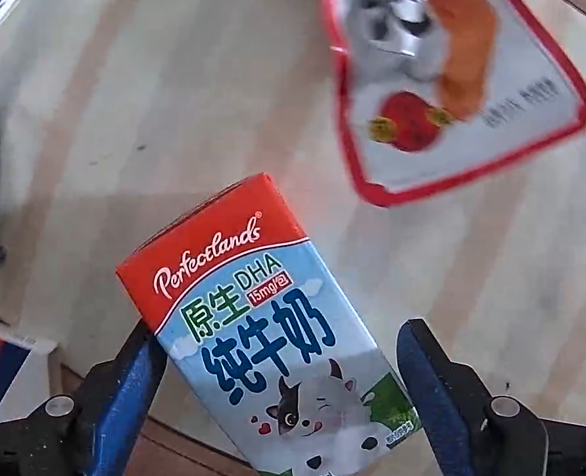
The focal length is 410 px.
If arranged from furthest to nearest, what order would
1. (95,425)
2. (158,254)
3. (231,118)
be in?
(231,118) > (158,254) > (95,425)

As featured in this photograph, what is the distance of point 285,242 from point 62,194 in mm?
95

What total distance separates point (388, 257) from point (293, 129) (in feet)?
0.166

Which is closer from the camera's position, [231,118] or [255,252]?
[255,252]

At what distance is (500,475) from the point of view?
0.174ft

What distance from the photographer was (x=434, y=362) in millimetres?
88

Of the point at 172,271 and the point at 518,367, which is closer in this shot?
the point at 172,271

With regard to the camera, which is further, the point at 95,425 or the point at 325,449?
the point at 325,449

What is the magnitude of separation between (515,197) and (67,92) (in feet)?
0.546

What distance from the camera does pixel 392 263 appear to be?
5.01 inches

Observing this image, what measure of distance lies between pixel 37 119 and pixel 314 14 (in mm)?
112

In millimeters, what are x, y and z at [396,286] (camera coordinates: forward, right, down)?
(128, 34, 16)

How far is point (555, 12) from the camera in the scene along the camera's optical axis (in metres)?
0.113

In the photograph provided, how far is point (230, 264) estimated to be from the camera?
9.2 centimetres

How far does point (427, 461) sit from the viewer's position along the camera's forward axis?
5.38 inches

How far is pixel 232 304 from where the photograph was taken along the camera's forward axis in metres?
0.093

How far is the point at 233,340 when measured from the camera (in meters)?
0.093

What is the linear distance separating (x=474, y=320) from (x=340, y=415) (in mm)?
62

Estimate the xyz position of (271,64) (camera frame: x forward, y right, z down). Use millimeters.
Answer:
(124, -7, -56)

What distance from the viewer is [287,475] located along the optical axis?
0.093 m

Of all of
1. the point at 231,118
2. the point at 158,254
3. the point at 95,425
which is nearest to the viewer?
the point at 95,425

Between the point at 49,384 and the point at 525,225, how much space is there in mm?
196

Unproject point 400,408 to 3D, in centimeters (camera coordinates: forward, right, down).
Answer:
(9.4, 2.7, 4.3)
